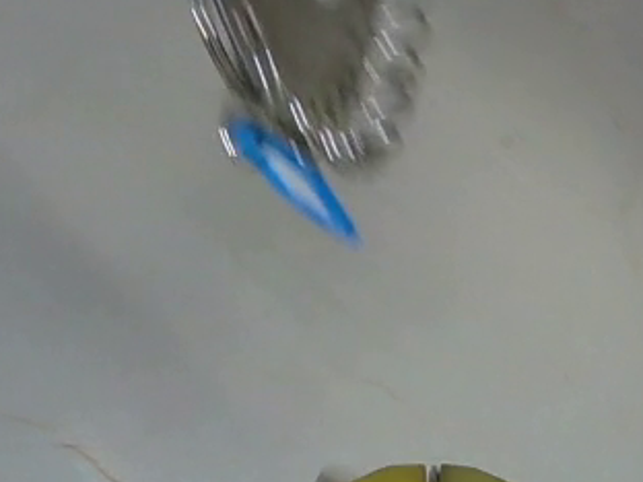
farther from camera (the surface at (442, 326) vs the surface at (83, 54)) - The surface at (83, 54).
depth of the surface at (390, 159) - 26 cm.
the surface at (510, 198) observed depth - 24 cm.
est. distance the surface at (567, 31) to the surface at (464, 359) - 11 cm.
the surface at (202, 412) distance from viewpoint - 25 cm.
estimated depth of the surface at (464, 359) - 24 cm.
